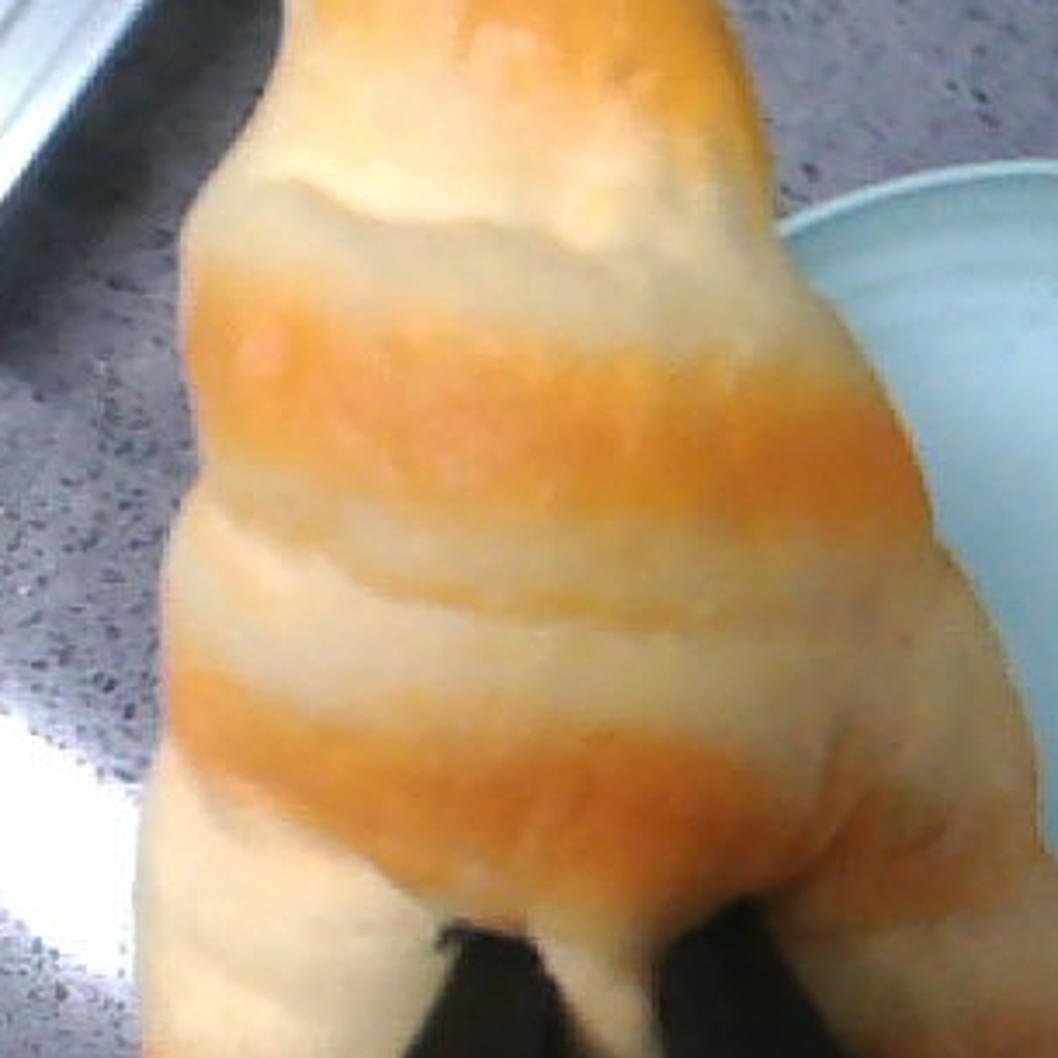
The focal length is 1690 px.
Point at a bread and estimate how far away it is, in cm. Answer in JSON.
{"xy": [581, 636], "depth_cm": 10.2}
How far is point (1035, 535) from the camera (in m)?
0.29
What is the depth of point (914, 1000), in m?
0.12
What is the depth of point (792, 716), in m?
0.11
